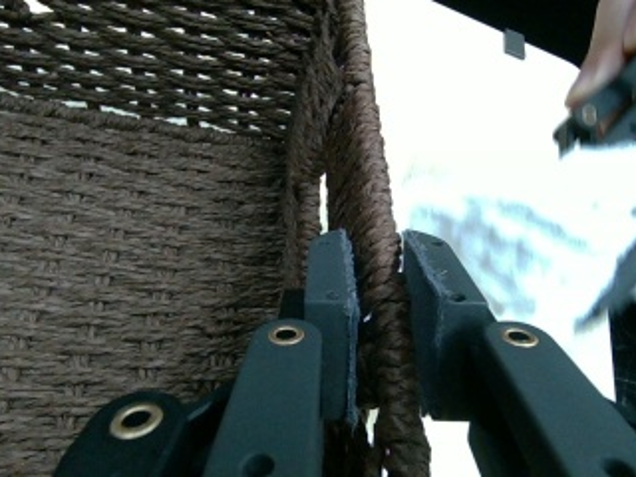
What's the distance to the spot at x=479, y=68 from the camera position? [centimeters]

37.9 centimeters

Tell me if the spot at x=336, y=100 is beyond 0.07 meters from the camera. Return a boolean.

True

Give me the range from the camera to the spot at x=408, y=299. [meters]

0.088 meters

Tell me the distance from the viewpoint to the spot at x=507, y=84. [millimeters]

375 millimeters

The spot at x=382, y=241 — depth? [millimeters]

96 millimeters

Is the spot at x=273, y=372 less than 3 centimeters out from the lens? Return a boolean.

False

